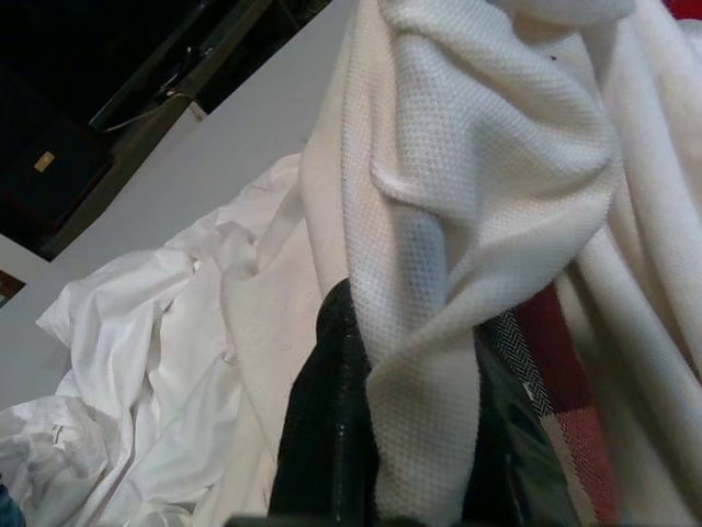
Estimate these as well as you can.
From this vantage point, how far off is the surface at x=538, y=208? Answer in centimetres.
6.6 centimetres

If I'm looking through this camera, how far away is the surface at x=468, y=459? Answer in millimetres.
59 millimetres

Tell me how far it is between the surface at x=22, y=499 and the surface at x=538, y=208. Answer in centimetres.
33.6 centimetres

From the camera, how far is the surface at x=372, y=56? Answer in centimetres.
6.7 centimetres

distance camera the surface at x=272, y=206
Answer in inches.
13.4 inches

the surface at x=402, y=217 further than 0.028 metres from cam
yes

